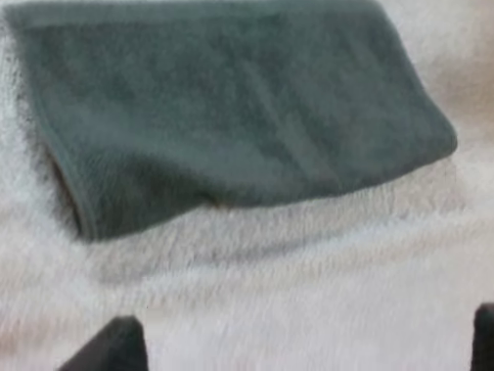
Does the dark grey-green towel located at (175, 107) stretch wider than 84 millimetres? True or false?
true
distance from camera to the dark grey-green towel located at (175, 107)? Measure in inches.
12.9 inches
